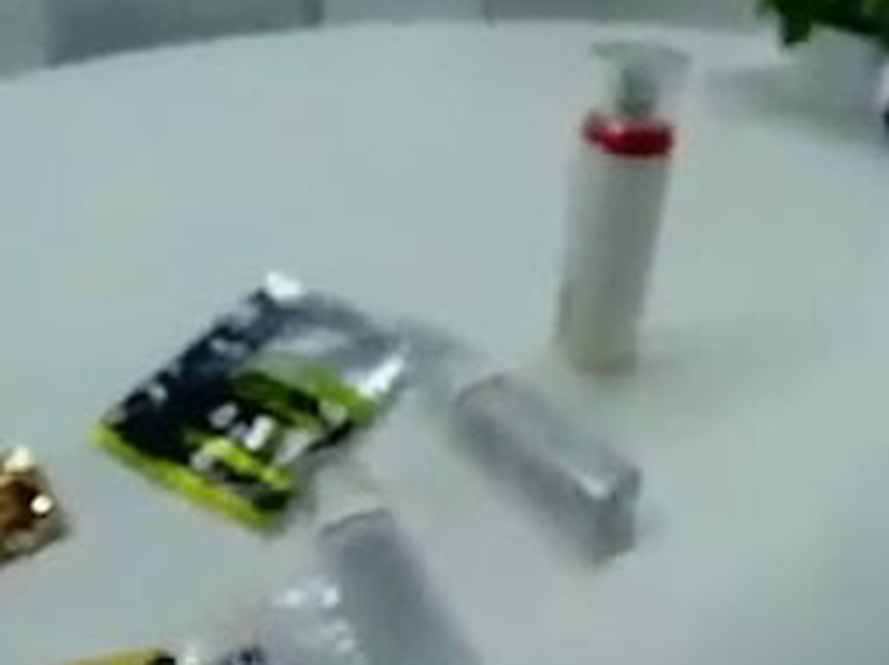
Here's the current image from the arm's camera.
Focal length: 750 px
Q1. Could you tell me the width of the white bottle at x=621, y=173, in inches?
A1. roughly 1.7 inches

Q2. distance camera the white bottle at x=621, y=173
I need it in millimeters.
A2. roughly 335 millimeters

